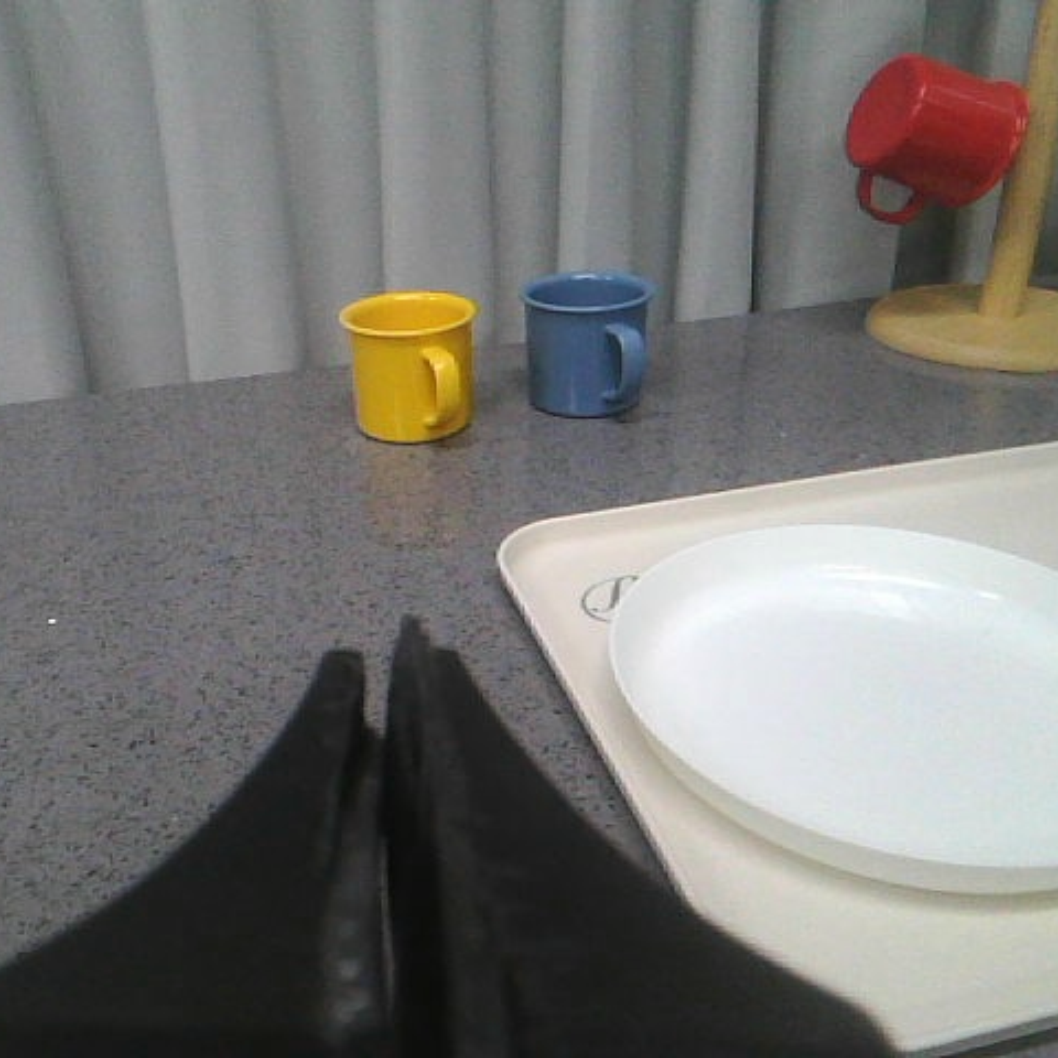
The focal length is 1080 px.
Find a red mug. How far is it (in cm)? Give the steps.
Position in the image: (940, 131)
Endpoints: (848, 122), (1006, 169)
Size in pixels = √((1006 − 848)² + (169 − 122)²) = 165 px
Actual size ≈ 9.4 cm
Depth = focal length × actual size / size in pixels = 1080 × 9.4 / 165 = 61.5 cm
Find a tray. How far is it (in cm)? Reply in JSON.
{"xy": [955, 970], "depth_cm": 28.0}
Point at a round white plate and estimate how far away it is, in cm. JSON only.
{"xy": [876, 695], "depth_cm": 37.9}
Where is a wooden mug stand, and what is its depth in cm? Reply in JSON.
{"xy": [1003, 325], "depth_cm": 69.6}
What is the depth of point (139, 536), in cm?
53.3
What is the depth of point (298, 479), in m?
0.583
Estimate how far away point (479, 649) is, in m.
0.426
